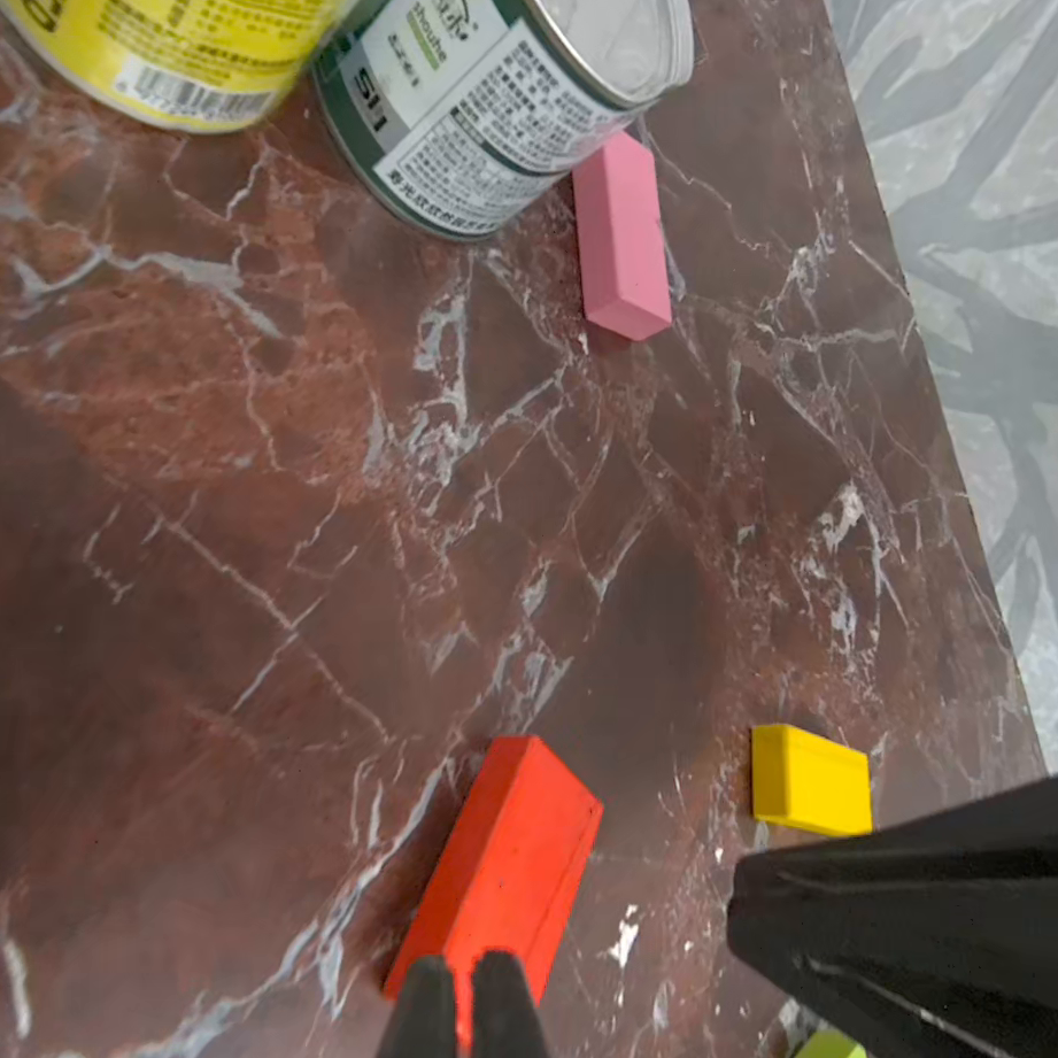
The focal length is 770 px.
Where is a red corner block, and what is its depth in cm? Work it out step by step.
Position in the image: (520, 843)
Endpoints: (437, 864), (566, 919)
Size in pixels = sqrt((566 - 437)^2 + (919 - 864)^2) = 140 px
Actual size ≈ 3.3 cm
Depth = focal length * actual size / size in pixels = 770 * 3.3 / 140 = 18.1 cm
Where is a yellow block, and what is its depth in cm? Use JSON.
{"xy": [811, 777], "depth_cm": 26.4}
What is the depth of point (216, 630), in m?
0.151
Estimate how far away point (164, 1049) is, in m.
0.131
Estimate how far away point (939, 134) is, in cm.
52.7
